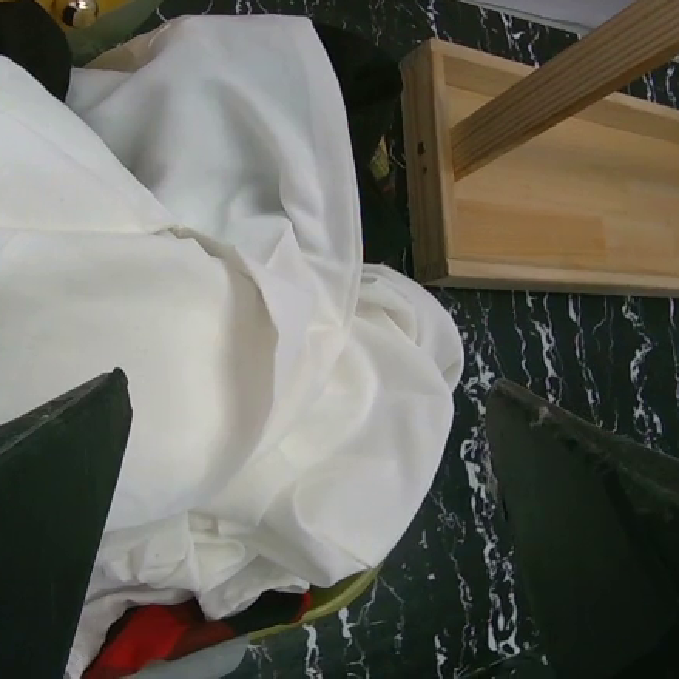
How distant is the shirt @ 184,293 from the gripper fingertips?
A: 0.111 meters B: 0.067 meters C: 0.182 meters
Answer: A
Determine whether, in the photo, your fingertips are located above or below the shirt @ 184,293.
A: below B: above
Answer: A
